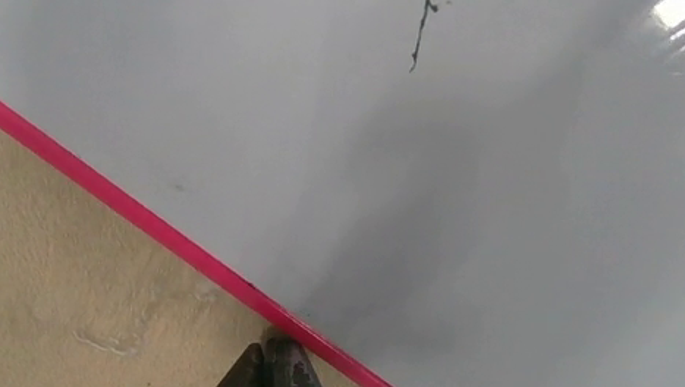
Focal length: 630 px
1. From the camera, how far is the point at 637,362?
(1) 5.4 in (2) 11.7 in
1
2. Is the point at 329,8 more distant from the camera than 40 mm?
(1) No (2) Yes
2
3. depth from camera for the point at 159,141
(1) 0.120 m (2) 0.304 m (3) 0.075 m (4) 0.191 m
1
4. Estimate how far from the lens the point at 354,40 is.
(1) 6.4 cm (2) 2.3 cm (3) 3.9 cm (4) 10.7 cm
4
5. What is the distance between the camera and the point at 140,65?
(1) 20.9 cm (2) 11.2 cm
2
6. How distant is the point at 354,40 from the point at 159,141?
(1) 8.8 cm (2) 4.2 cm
2
